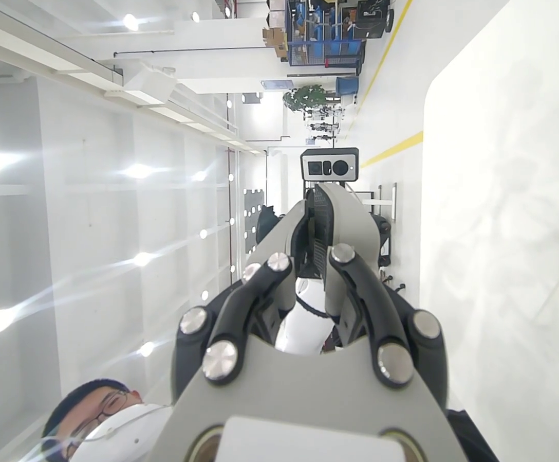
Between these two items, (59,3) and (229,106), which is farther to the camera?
(229,106)

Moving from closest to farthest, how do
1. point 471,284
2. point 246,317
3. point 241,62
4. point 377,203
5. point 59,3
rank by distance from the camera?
1. point 246,317
2. point 471,284
3. point 377,203
4. point 59,3
5. point 241,62

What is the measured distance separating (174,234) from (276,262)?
19.858ft

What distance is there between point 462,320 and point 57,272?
4.905 m

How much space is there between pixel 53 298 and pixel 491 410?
4.935 metres

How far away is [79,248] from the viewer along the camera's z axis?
13.360ft

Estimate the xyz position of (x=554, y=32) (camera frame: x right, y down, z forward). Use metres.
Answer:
(0.279, -0.201, 0.169)

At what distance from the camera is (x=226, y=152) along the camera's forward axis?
24.087ft

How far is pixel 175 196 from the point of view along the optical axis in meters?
5.645

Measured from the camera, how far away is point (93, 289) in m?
4.282

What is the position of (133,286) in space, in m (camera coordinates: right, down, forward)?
(-2.661, 0.960, 4.880)

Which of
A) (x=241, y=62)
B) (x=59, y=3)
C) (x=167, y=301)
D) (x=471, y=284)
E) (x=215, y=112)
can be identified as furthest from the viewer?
(x=215, y=112)

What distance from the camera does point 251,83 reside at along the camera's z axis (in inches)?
196.61

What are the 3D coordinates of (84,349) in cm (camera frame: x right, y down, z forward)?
(-291.3, 171.6, 423.4)

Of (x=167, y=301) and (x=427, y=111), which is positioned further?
(x=167, y=301)

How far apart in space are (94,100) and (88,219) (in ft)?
6.882

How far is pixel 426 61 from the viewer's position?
1652 mm

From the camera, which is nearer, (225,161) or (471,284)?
(471,284)

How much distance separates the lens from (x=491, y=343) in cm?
29.4

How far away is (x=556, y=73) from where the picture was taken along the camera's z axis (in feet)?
0.568

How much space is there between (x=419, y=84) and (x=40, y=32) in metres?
5.164

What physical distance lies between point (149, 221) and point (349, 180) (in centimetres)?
553.6

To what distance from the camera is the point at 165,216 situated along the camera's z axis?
17.830ft
